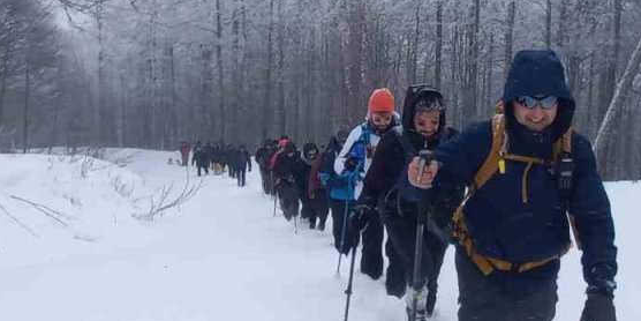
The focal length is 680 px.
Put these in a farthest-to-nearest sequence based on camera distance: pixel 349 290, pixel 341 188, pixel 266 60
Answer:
pixel 266 60 → pixel 341 188 → pixel 349 290

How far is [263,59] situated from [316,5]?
20.5 feet

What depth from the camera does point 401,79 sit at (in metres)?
28.2

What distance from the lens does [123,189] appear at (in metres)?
13.8

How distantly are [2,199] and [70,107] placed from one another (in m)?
46.2

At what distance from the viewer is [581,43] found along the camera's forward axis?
23751 millimetres

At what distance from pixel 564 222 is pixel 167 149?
48.9m

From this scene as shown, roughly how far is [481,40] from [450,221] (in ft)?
72.6

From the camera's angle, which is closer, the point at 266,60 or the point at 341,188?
the point at 341,188

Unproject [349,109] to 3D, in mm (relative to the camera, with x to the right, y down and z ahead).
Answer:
(944, -1548, 20181)

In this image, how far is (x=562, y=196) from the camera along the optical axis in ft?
10.0

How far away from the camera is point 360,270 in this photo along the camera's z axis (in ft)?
19.5

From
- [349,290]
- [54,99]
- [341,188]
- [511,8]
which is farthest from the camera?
[54,99]

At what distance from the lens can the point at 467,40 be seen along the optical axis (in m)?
24.5

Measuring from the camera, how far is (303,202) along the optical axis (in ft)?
44.8

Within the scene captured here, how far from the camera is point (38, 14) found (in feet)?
77.8

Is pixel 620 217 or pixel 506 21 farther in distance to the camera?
pixel 506 21

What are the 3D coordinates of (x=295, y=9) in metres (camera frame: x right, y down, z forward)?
(-1.22, -8.13, 36.30)

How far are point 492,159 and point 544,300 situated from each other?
704 mm

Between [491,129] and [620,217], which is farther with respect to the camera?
[620,217]

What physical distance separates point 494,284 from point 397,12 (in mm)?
22589

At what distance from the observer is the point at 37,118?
163 ft

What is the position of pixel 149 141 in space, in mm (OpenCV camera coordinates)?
(-12667, -1527, 52580)
